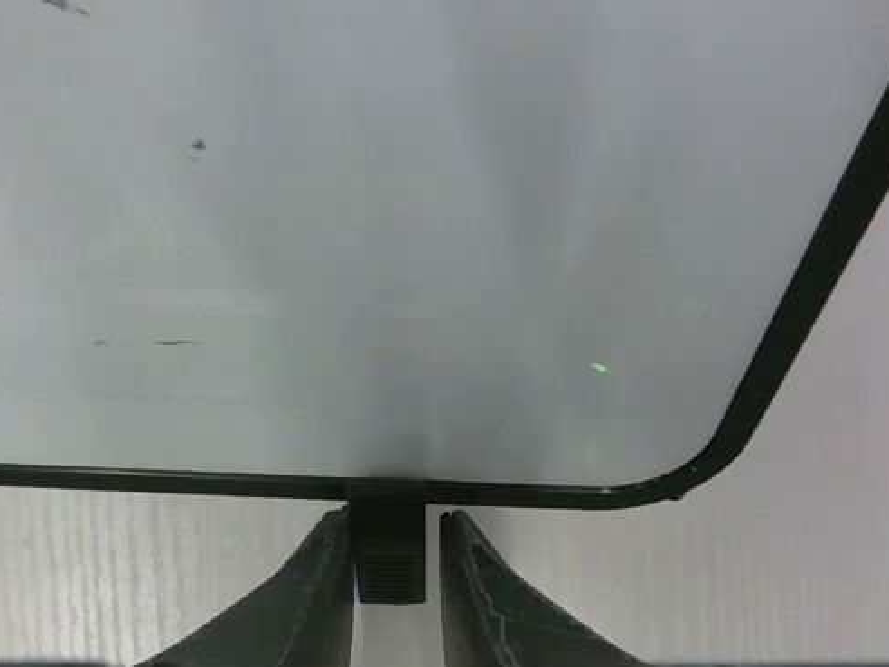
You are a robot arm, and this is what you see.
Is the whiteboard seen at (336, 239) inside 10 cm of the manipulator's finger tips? Yes
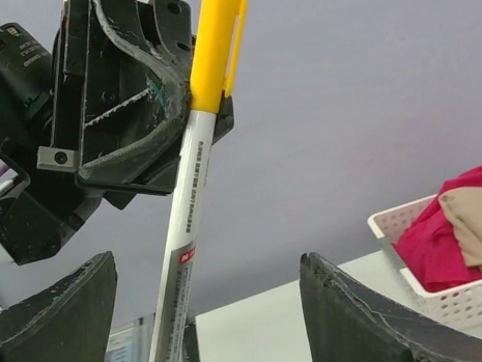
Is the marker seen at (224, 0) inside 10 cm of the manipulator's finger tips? Yes
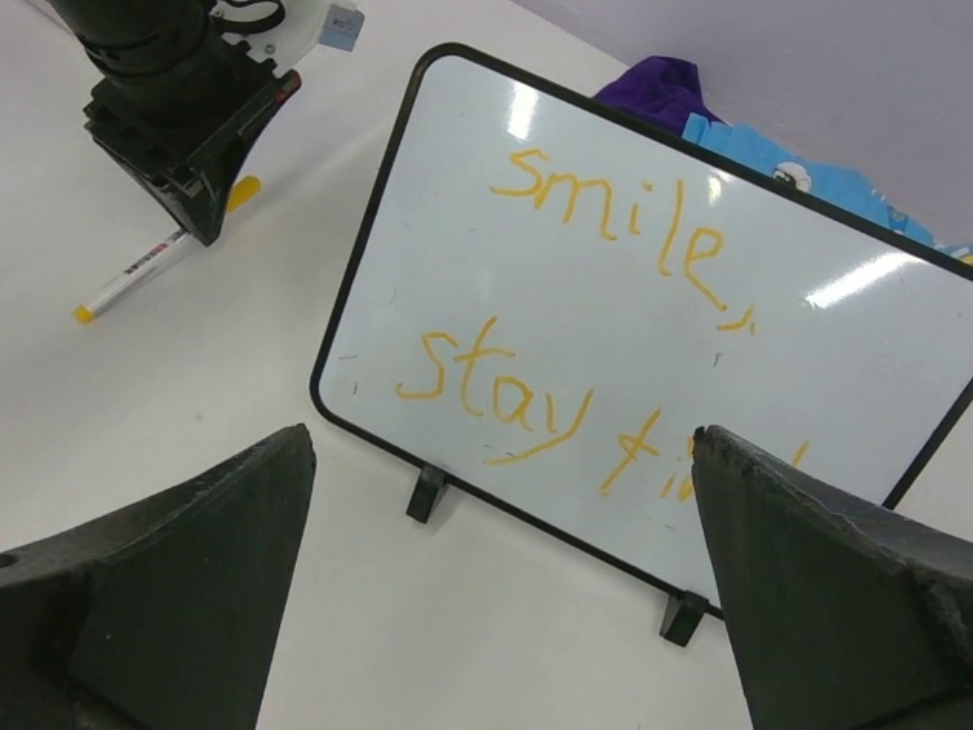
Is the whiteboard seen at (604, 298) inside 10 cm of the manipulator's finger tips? No
